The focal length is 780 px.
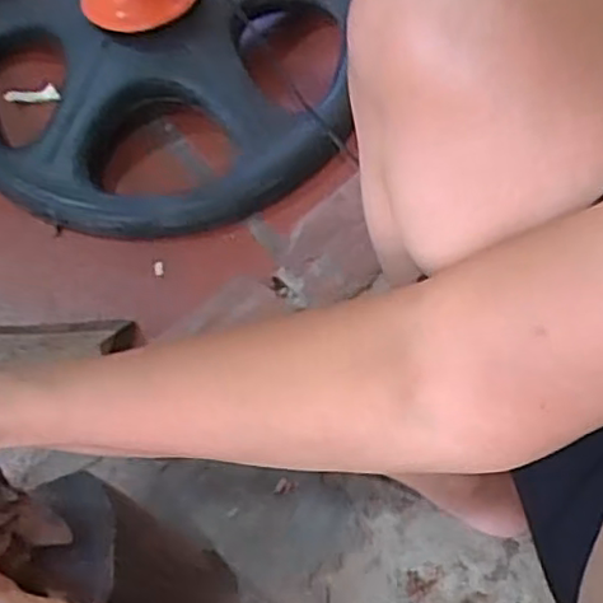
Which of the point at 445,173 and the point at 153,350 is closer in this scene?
the point at 445,173

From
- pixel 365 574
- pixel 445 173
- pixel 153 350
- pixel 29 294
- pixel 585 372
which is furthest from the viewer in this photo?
pixel 29 294

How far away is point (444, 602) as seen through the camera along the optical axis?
23.20 inches

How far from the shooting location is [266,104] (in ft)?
2.690

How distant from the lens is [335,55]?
2.961 feet

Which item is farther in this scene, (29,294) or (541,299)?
(29,294)

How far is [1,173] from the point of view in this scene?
83.1 cm

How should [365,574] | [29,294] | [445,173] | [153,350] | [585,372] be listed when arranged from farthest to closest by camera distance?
1. [29,294]
2. [365,574]
3. [153,350]
4. [445,173]
5. [585,372]

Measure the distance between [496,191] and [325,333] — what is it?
90 mm

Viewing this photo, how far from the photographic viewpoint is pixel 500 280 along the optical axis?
277 millimetres

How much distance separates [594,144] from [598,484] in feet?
0.559

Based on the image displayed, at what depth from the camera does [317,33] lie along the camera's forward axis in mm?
894

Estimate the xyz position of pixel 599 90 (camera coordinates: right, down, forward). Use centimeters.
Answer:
(11.0, -7.7, 28.9)

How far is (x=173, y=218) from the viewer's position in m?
0.820

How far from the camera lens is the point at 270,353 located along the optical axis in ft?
1.095

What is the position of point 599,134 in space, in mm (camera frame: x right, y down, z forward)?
(111, -62, 291)

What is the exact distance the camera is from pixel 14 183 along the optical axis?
825 millimetres

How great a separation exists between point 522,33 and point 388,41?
0.169 ft

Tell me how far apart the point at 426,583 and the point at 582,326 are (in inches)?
16.02

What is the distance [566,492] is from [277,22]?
0.662 m

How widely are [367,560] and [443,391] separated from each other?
1.174 ft

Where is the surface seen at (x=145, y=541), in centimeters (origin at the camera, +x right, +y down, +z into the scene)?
(-10.0, 15.6, 50.4)

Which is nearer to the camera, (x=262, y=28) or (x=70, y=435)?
(x=70, y=435)
